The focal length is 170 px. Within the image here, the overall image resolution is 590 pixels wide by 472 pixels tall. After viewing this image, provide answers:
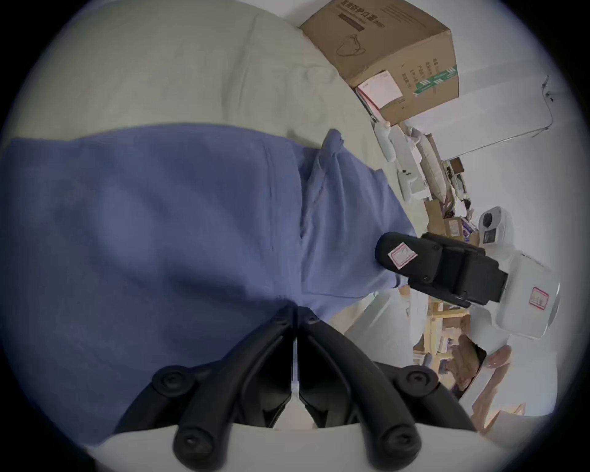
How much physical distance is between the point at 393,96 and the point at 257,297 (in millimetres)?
886

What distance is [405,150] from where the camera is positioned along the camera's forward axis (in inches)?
19.68

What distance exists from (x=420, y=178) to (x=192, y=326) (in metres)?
0.678

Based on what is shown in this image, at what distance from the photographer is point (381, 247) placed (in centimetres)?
14.5

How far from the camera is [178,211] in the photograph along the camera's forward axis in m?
0.087

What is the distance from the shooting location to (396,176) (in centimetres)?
44.1

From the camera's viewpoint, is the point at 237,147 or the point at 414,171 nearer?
the point at 237,147

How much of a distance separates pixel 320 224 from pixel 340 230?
21 mm

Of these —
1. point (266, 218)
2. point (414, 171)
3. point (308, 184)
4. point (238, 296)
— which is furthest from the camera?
point (414, 171)

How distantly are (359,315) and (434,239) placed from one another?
0.426 ft

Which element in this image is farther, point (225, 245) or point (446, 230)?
point (446, 230)

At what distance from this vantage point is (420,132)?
31.51 inches

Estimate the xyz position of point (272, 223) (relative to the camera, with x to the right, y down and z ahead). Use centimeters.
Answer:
(-1.6, -1.0, 12.3)

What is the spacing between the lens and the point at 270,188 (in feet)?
0.414

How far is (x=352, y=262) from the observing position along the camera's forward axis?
157mm

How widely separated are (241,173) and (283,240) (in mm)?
57

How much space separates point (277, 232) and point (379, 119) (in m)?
0.691

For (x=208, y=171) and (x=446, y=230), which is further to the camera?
(x=446, y=230)

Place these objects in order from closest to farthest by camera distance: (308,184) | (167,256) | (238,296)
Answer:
(167,256), (238,296), (308,184)

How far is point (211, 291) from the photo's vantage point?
9.2 centimetres

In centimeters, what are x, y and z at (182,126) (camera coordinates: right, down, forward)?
(-8.2, -8.1, 9.3)

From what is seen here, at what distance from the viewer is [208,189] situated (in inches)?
3.93

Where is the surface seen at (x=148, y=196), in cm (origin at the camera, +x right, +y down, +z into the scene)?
(-8.5, -2.4, 7.7)
